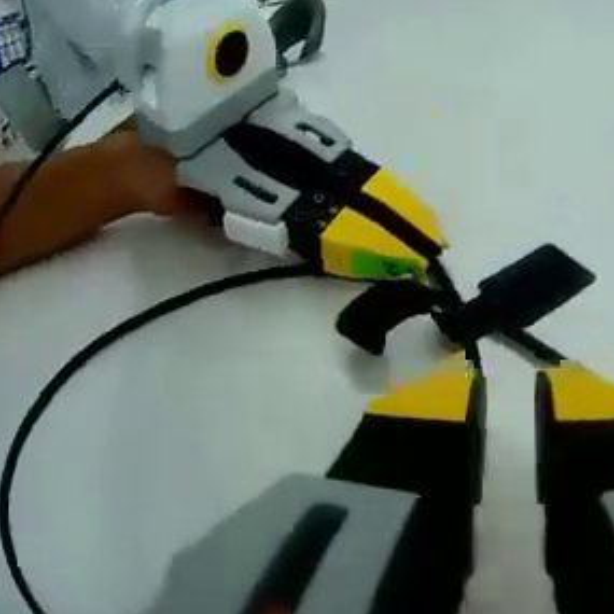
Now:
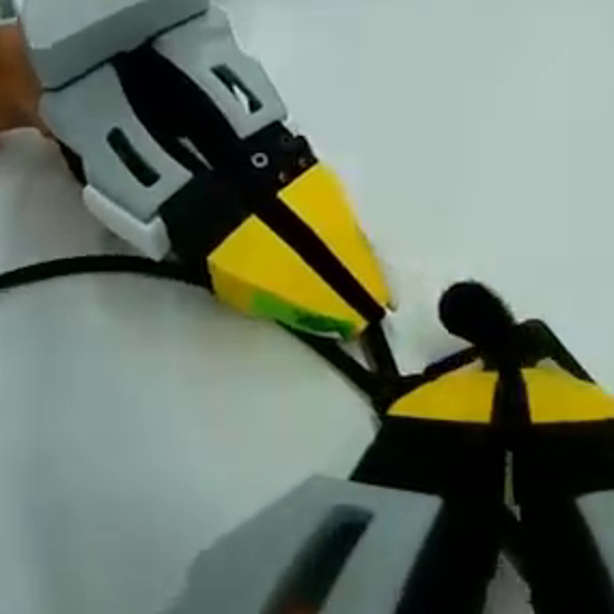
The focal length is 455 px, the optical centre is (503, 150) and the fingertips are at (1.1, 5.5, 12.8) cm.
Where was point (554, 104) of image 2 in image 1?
[548, 105]
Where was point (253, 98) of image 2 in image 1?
[327, 138]
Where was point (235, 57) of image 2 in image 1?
[308, 115]
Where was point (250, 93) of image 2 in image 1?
[325, 136]
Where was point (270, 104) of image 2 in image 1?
[340, 140]
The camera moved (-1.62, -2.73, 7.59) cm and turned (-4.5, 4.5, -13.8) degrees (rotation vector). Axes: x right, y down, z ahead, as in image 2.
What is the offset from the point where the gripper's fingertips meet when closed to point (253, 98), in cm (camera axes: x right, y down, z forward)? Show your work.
In image 1: (327, 138)
Lens distortion: too large to triangulate
Estimated depth ~ 13.6 cm
Right of the camera ~ -8.4 cm
Down from the camera ~ -1.8 cm
Offset = (right, down, depth) - fingertips = (-8.4, -1.8, 13.6) - (1.1, 5.5, 12.8) = (-9.5, -7.3, 0.8) cm
Is that point where the fingertips would close? no
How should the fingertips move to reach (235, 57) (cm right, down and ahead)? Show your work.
In image 1: (308, 115)
Lens distortion: too large to triangulate
Estimated depth ~ 14.0 cm
Right of the camera ~ -9.6 cm
Down from the camera ~ -3.3 cm
Offset = (right, down, depth) - fingertips = (-9.6, -3.3, 14.0) - (1.1, 5.5, 12.8) = (-10.7, -8.8, 1.2) cm
Is that point where the fingertips would close? no
